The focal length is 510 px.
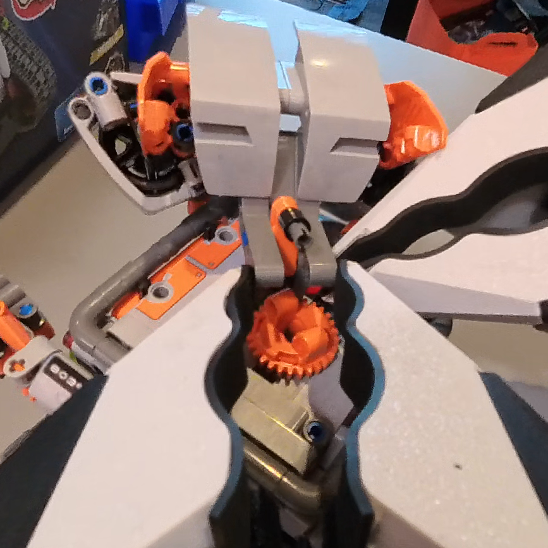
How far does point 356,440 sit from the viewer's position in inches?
3.02

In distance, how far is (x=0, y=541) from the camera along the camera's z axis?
2.52 inches

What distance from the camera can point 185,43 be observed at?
1.556ft

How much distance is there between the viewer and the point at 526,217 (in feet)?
0.516

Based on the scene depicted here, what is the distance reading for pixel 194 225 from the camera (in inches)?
6.62
